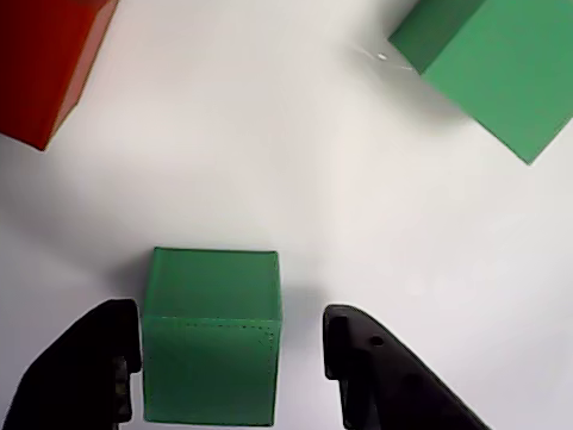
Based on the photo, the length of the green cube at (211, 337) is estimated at 1.2 inches.
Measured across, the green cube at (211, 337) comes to 0.8 inches.
